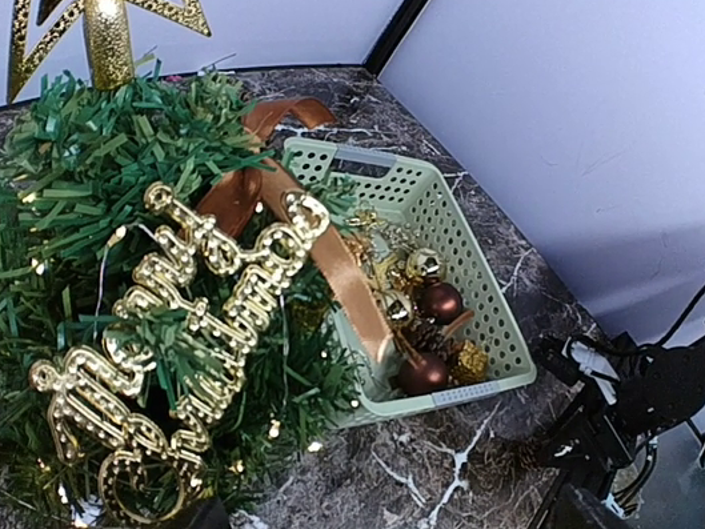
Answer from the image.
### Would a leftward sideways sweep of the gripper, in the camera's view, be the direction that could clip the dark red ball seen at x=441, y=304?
no

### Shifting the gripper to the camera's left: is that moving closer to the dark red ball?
no

